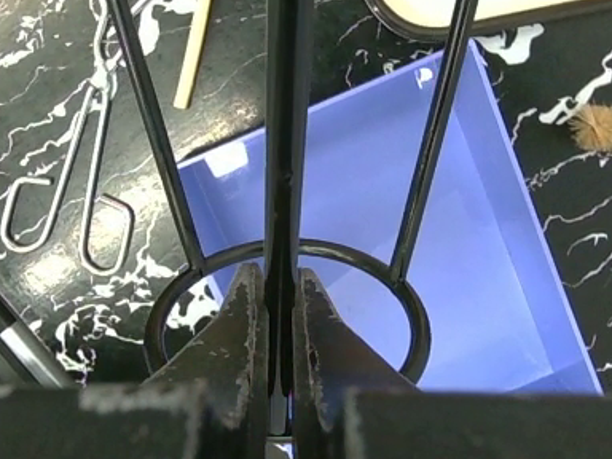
Of the spot at pixel (464,416) and the spot at pixel (35,53), the one with the larger depth is the spot at pixel (35,53).
The vector from the spot at pixel (542,359) to the spot at pixel (184,262) has a length of 0.24 meters.
The 3D distance between the spot at pixel (464,416) and the spot at pixel (239,182) comes to 0.35 meters.
The spot at pixel (35,53) and the spot at pixel (190,313) are 0.18 meters apart.
Looking through the camera, the spot at pixel (239,182) is about 0.37 meters away.
The range from the camera to the spot at pixel (190,313) is 0.39 meters.
